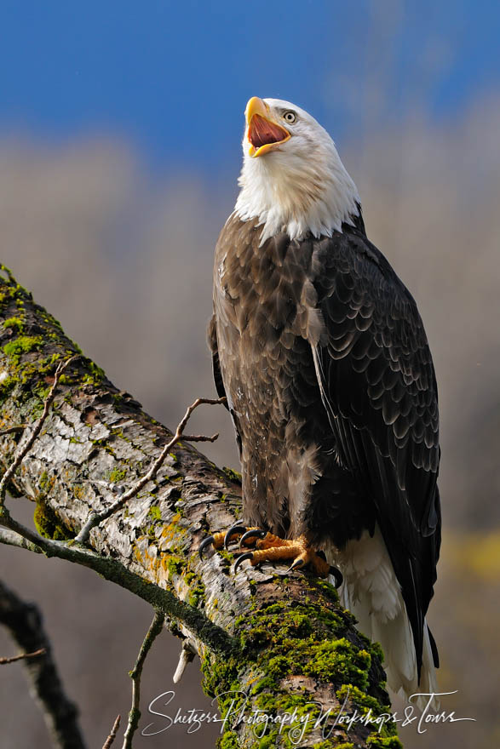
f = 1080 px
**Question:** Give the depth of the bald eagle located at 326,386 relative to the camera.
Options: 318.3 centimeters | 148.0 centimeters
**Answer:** 148.0 centimeters

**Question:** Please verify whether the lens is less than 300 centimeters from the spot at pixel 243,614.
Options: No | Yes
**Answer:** Yes

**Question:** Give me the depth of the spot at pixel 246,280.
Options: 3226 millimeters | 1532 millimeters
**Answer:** 1532 millimeters

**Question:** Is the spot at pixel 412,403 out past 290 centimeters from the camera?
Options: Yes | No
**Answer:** No

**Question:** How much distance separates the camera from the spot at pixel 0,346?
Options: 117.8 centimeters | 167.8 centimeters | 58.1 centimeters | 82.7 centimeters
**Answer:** 167.8 centimeters

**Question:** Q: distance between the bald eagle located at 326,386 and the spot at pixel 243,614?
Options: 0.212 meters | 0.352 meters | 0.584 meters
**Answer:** 0.352 meters

